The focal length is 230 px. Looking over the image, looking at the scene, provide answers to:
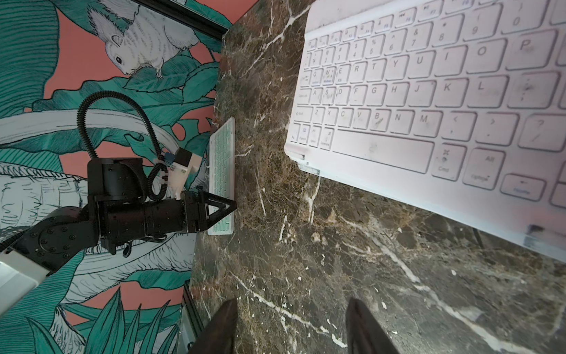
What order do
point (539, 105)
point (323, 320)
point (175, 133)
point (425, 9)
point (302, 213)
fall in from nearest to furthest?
1. point (539, 105)
2. point (425, 9)
3. point (323, 320)
4. point (302, 213)
5. point (175, 133)

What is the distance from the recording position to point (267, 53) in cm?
42.7

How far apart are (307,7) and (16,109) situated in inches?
24.44

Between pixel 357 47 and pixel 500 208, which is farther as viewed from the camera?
pixel 357 47

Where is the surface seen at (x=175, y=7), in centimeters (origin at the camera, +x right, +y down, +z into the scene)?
(-27.8, -41.0, 60.9)

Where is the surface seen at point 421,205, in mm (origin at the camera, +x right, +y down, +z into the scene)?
(89, 17, 146)

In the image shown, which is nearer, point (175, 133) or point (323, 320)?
point (323, 320)

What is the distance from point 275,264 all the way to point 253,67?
0.352m

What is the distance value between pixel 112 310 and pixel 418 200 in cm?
81.3

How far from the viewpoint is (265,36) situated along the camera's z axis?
43.9 centimetres

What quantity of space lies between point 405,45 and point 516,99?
7.5 centimetres

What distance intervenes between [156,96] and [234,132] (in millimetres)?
281

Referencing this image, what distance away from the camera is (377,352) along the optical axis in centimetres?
6.5

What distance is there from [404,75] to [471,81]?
41 mm

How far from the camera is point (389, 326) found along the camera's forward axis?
196 millimetres

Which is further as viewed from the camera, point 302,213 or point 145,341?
point 145,341

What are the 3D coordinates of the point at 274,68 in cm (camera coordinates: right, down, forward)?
(-1.3, -17.3, 39.8)

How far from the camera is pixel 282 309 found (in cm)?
31.9

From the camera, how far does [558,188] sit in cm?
9.5

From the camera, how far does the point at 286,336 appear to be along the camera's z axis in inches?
12.13

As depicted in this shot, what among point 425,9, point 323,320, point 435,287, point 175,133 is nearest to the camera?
point 425,9

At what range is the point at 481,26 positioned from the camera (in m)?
0.120

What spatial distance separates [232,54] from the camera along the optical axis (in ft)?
1.883
